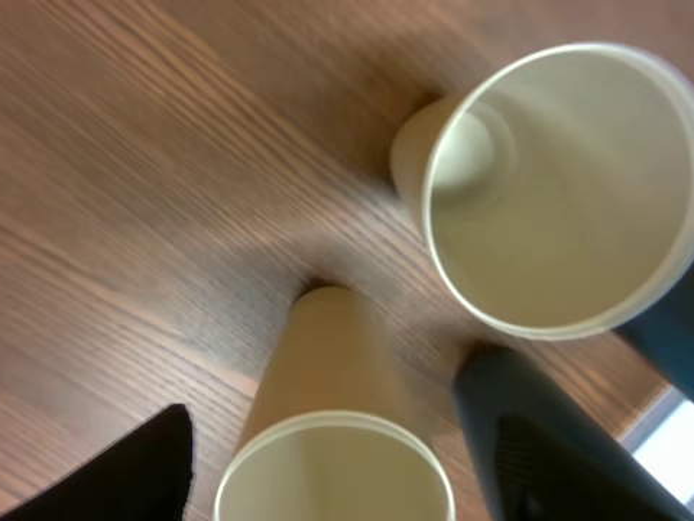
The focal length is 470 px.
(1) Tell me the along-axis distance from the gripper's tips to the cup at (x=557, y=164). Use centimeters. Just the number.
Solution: 15.2
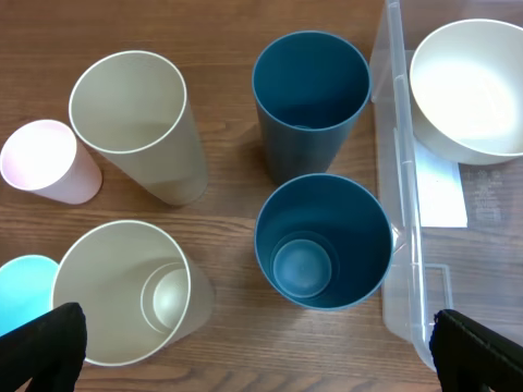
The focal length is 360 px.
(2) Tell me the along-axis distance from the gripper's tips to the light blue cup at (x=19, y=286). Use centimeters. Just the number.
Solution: 19.1
